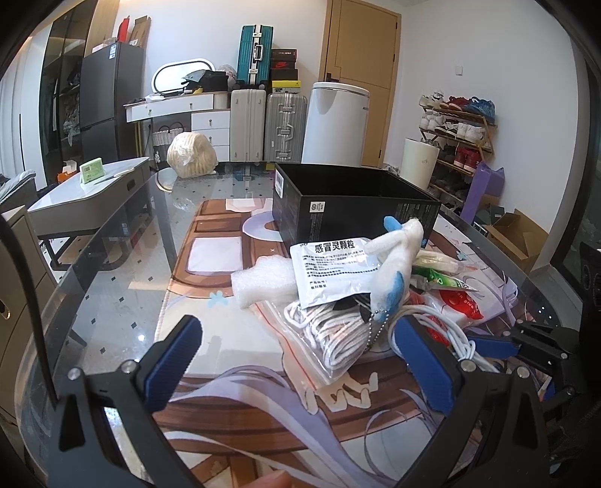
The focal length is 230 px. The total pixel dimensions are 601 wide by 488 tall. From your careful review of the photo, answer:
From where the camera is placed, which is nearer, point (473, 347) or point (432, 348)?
point (432, 348)

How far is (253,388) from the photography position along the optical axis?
0.399ft

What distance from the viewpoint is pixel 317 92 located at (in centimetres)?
40.7

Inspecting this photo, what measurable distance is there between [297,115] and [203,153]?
1.615 meters

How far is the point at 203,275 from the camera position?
0.202 meters

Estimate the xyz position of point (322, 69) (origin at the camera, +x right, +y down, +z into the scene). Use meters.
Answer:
(0.244, -1.906, 1.888)

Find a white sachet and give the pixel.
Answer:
[331,273]

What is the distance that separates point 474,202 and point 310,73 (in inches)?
78.34

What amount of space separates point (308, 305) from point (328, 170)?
0.194m

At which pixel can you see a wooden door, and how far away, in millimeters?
(361, 56), 1821 millimeters

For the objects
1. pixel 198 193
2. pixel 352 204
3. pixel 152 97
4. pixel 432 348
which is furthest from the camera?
pixel 152 97

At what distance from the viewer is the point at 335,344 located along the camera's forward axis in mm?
133

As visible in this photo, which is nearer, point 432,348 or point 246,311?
point 432,348

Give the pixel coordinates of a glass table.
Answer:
(113, 301)

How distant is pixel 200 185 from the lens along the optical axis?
414mm

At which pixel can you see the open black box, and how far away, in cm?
[357, 203], 19.8 cm

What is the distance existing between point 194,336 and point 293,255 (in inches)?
4.37

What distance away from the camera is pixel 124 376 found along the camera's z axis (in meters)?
0.055

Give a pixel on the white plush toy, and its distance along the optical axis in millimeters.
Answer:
[391,263], 138 millimeters

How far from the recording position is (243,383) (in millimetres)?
124

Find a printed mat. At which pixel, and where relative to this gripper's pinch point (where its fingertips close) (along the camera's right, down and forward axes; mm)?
(225, 263), offset (-72, -21, 90)

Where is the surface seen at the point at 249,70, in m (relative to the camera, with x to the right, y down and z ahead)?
(-0.412, -1.507, 1.471)

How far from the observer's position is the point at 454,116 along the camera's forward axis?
1254 mm
